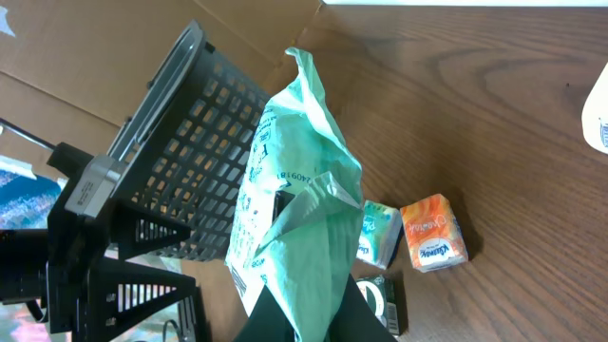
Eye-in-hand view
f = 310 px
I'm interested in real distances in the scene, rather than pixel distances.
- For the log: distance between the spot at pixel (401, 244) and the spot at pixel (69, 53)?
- Straight line: 844 mm.
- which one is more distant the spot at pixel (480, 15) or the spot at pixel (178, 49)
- The spot at pixel (178, 49) is the more distant one.
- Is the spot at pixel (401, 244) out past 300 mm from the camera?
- yes
